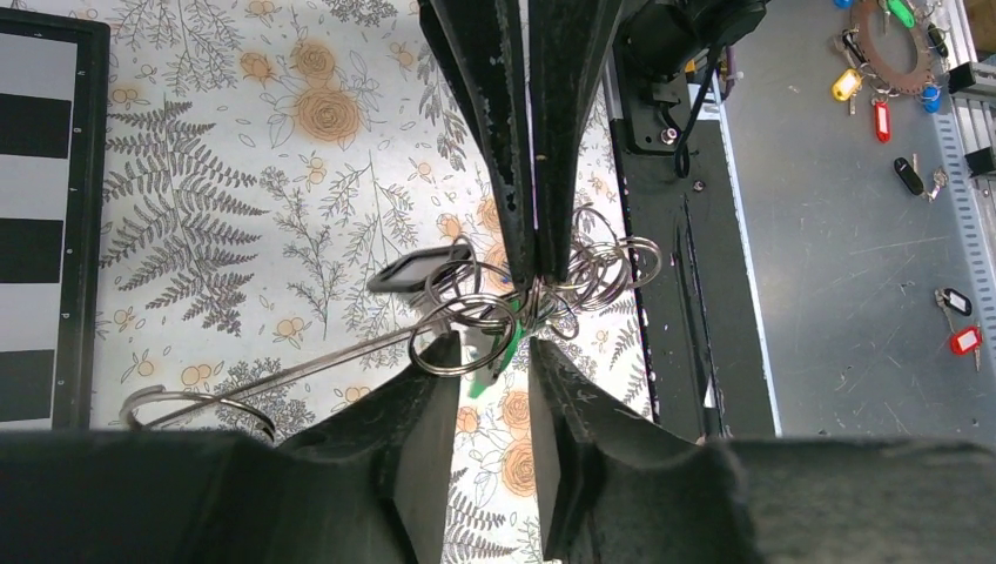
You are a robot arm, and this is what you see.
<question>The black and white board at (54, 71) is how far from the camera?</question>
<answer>approximately 0.287 m</answer>
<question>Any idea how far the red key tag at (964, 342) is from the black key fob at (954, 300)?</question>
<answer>approximately 0.048 m</answer>
